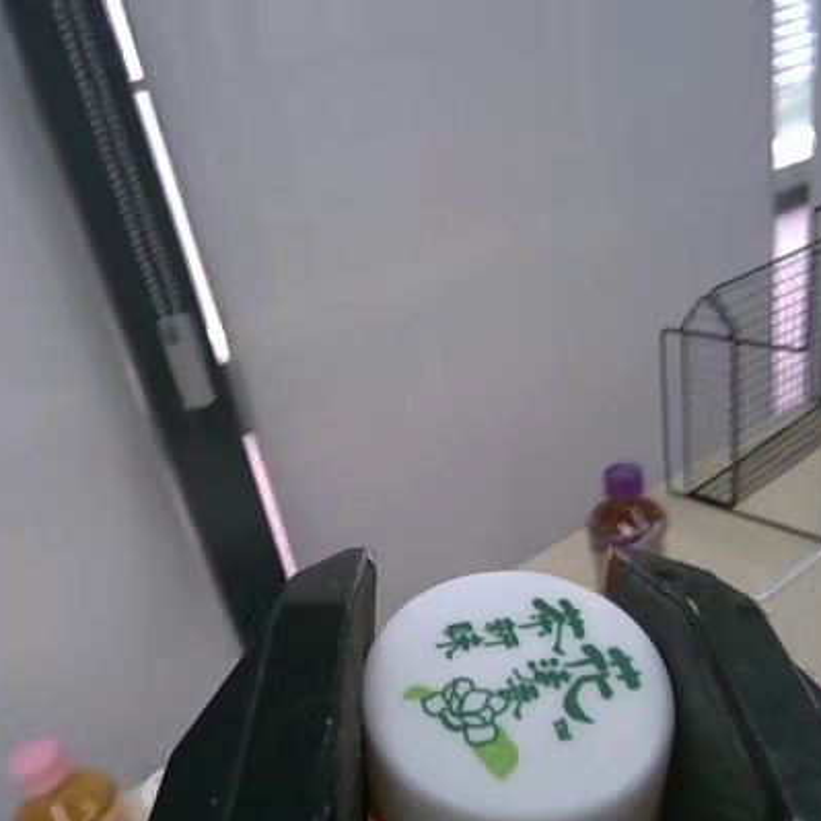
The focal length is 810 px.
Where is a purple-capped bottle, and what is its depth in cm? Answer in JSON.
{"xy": [628, 523], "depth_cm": 59.3}
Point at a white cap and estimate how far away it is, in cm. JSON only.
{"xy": [517, 698], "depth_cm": 7.5}
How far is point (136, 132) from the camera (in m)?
0.60
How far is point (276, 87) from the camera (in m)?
0.67
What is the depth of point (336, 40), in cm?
68.3
